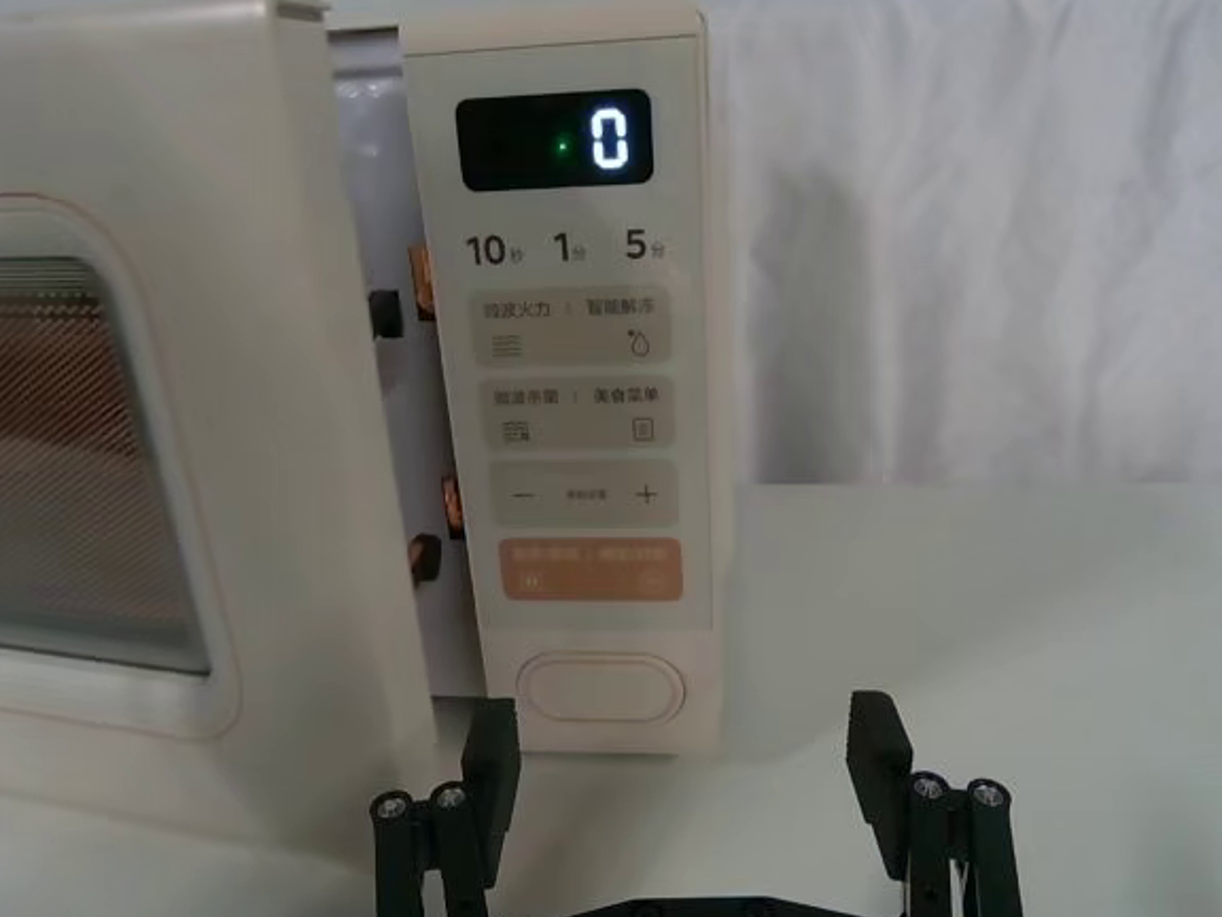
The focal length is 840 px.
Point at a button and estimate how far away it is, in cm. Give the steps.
Location: (599, 688)
Edge pixels: (516, 687), (684, 687)
Apparent size = 684 − 516 = 168 px
True size ≈ 5.8 cm
Distance = focal length × true size / apparent size = 840 × 5.8 / 168 = 29.0 cm
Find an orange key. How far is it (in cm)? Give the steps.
Location: (592, 567)
Edge pixels: (501, 569), (682, 569)
Apparent size = 682 − 501 = 181 px
True size ≈ 5.9 cm
Distance = focal length × true size / apparent size = 840 × 5.9 / 181 = 27.4 cm
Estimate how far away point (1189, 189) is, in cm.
52.9
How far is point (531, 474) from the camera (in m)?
0.259
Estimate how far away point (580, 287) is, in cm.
23.7
